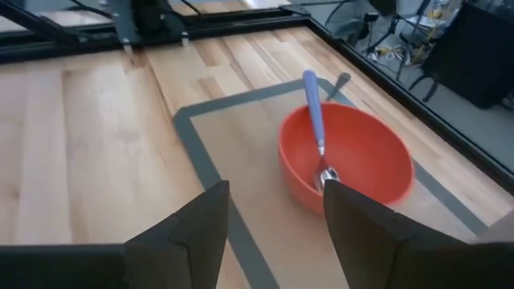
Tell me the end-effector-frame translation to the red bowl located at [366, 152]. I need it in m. Right: 0.132 metres; down: 0.069 metres; forward: 0.216 metres.
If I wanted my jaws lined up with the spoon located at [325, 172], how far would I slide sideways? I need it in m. Right: 0.077 metres.
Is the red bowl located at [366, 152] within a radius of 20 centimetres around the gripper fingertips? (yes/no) No.
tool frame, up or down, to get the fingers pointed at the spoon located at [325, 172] Down.
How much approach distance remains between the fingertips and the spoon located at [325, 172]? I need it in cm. 19.7 centimetres.
